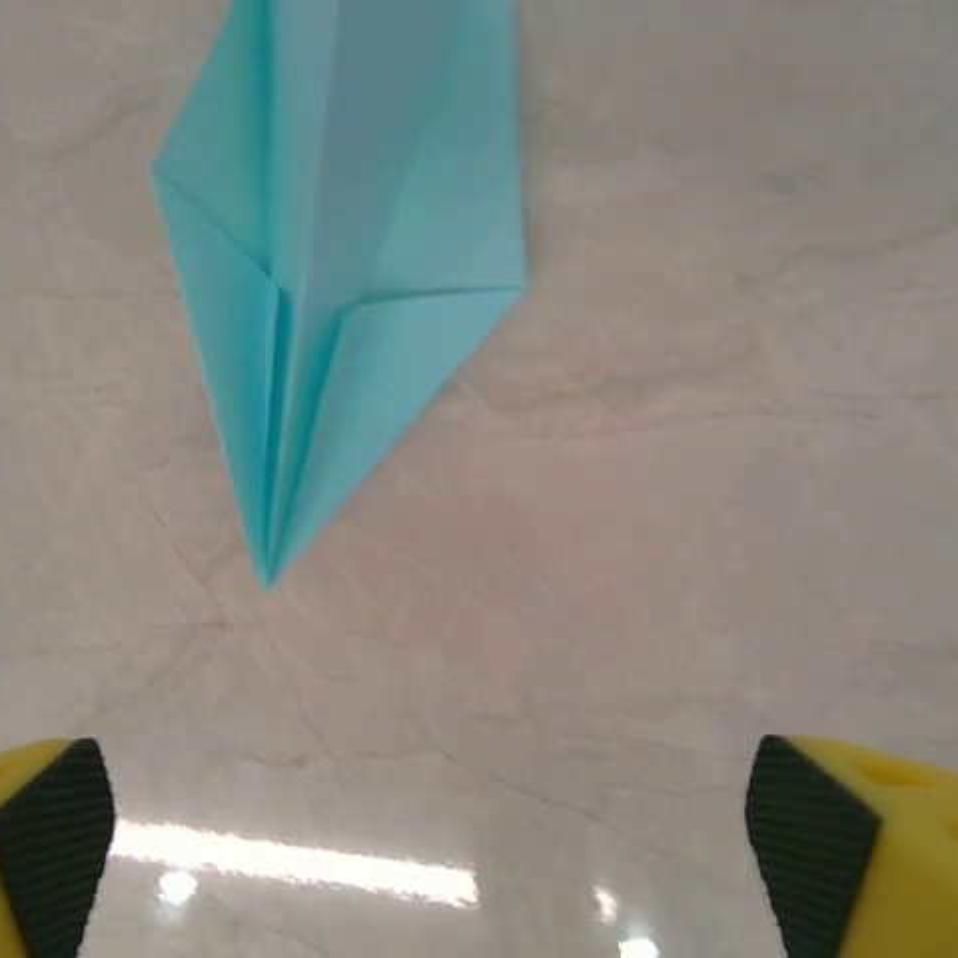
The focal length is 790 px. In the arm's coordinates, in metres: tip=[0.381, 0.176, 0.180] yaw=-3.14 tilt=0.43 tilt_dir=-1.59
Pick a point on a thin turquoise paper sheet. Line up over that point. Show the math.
Thin turquoise paper sheet: at (338, 180)
Spot straight below the gripper: (420, 573)
Error right in the image: about -0.024 m
Error up in the image: about 0.125 m
Image right, in the arm's axes = (cos(yaw), sin(yaw)) = (cos(-3.14), sin(-3.14)) = (-1.000, -0.002)
Image up, in the arm's axes = (-sin(yaw), cos(yaw)) = (0.002, -1.000)
Move = error right * image right + error up * image up = -0.024 * (-1.000, -0.002) + 0.125 * (0.002, -1.000) = (0.024, -0.125) m
Target = tip + move = (0.381, 0.176) + (0.024, -0.125) = (0.405, 0.051) m
Distance to move = sqrt(0.024^2 + (-0.125)^2) = 0.127 m
Lined up already (within 0.02 m)? 0.127 >= 0.02, so no
